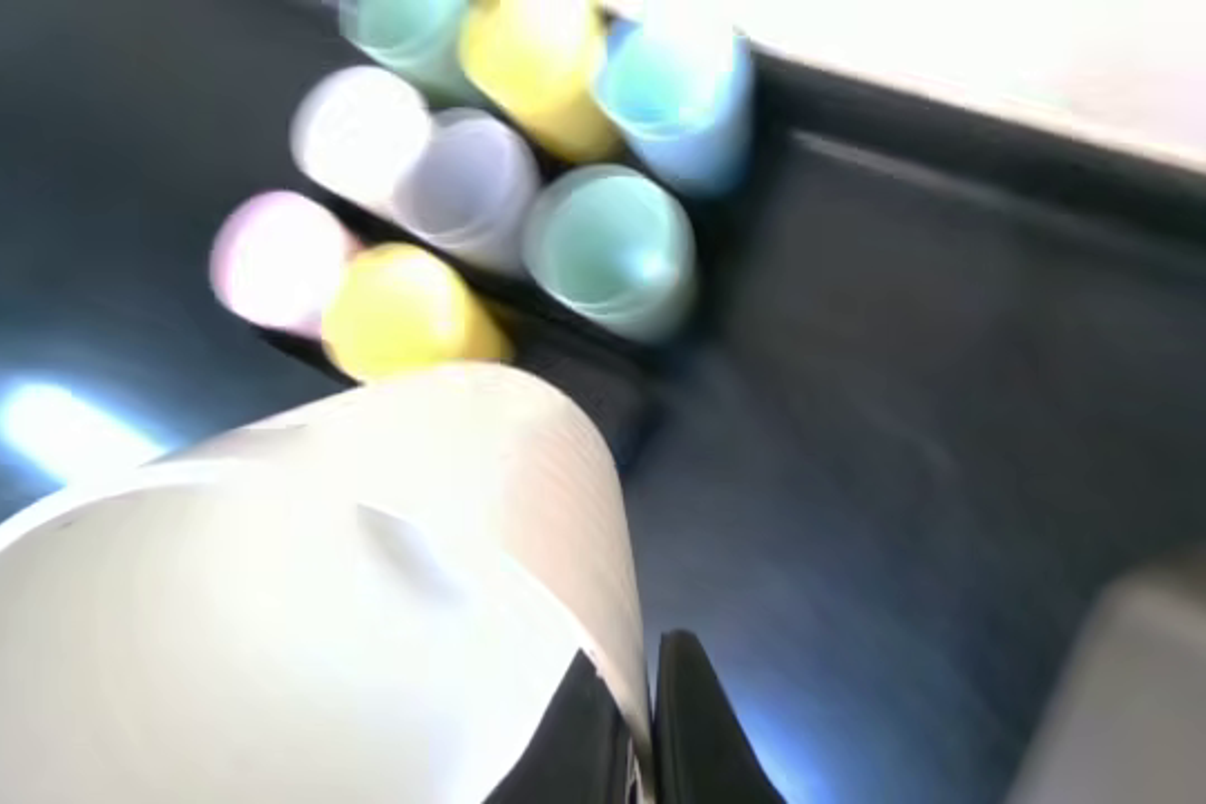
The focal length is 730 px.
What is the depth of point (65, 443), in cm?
52.7
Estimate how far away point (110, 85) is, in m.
0.59
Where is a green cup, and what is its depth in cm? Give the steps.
Pixel: (606, 233)
Edges: (580, 314), (653, 183)
Apparent span = √((653 − 580)² + (314 − 183)²) = 150 px
Physical span ≈ 7.4 cm
Distance = focal length × physical span / apparent span = 730 × 7.4 / 150 = 36.0 cm
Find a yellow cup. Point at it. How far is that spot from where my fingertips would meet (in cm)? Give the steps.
Where the fingertips would meet: pixel (642, 668), depth ≈ 9.7 cm
Yellow cup: pixel (407, 322), depth ≈ 36.7 cm
Ahead = object depth − fingertip depth = 36.7 − 9.7 = 27.0 cm
Right of the fingertips ≈ -11.7 cm
Down from the fingertips ≈ -7.8 cm
Distance = √(ahead² + right² + down²) = √(27.0² + (-11.7)² + (-7.8)²) = 30.4 cm
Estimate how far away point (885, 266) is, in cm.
40.6
